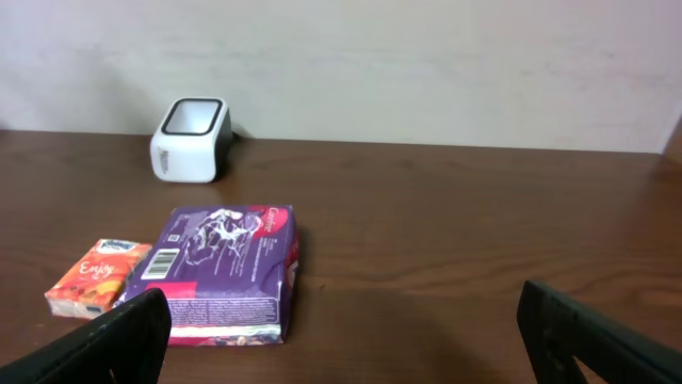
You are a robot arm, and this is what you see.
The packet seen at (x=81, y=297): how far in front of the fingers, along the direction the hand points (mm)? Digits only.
136

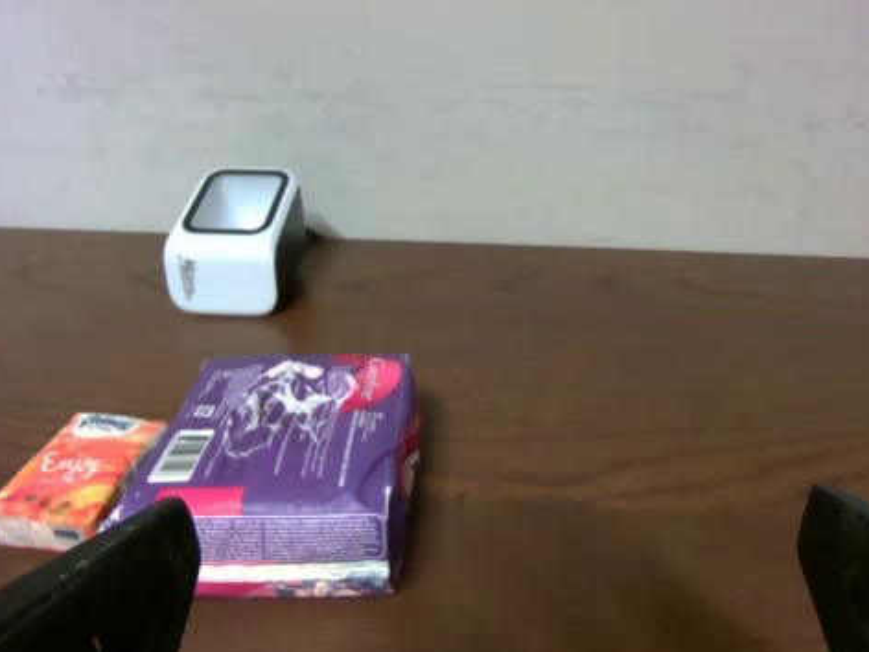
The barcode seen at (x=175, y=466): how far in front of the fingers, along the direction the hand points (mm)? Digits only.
137

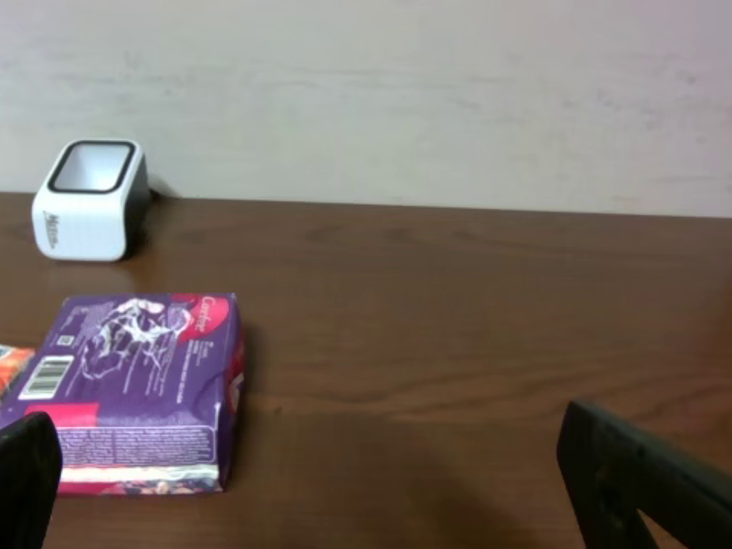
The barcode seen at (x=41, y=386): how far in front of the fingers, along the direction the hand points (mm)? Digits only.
137

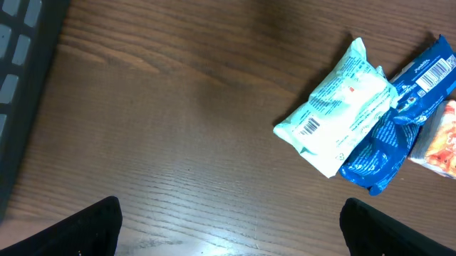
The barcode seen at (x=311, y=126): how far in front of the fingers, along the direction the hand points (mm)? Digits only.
146

